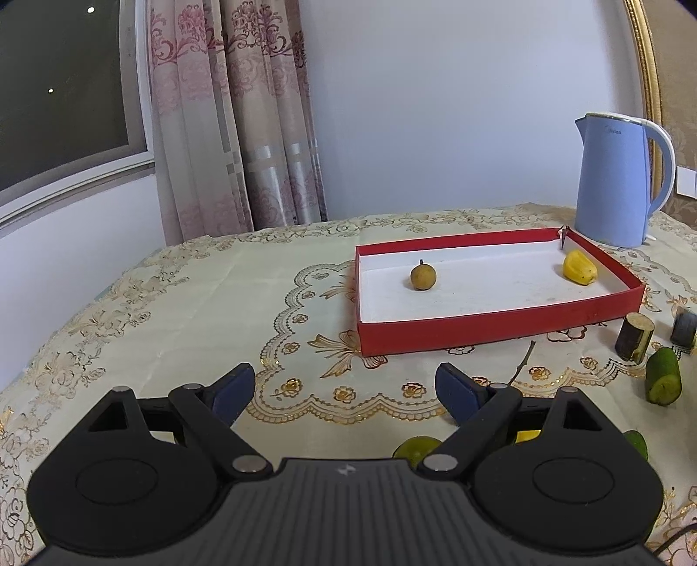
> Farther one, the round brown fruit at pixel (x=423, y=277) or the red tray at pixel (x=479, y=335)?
the round brown fruit
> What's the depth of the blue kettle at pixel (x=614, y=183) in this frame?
15.3 inches
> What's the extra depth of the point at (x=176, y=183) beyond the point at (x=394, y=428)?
23.1 inches
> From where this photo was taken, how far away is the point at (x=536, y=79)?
31.3 inches
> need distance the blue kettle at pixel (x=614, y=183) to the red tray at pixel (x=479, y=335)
16.6 inches
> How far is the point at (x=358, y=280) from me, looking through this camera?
13.5 inches
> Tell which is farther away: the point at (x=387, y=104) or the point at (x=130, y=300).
the point at (x=387, y=104)
